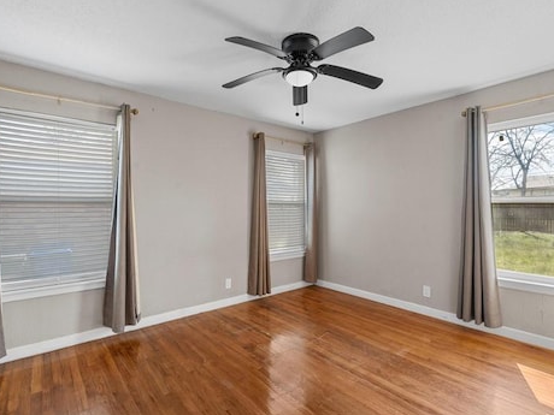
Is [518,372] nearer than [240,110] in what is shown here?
Yes

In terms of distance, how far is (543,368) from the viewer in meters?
2.53

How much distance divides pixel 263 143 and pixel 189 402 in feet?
10.3

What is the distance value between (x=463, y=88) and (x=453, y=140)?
556 millimetres

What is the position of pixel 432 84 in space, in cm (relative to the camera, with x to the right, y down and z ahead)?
(163, -128, 322)

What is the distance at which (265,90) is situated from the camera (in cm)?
331

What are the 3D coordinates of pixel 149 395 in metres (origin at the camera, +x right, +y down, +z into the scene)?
(-0.90, 1.33, 2.18)

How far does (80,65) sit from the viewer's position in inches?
108

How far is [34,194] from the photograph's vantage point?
2.74m

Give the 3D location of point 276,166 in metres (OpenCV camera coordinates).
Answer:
(-0.01, -0.63, 4.72)

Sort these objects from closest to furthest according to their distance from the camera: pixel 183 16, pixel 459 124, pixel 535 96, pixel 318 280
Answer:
pixel 183 16
pixel 535 96
pixel 459 124
pixel 318 280

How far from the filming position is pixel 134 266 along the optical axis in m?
3.09

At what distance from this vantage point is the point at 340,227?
482cm

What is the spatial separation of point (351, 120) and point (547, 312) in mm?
3114

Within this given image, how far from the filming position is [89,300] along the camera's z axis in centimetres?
304

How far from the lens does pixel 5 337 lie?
2622 millimetres

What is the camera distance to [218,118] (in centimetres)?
400

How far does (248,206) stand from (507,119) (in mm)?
3096

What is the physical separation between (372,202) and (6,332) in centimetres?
422

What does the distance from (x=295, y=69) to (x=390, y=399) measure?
2403 millimetres

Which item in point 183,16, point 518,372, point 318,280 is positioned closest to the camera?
point 183,16

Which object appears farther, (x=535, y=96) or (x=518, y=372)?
(x=535, y=96)

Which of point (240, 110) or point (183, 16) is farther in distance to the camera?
point (240, 110)
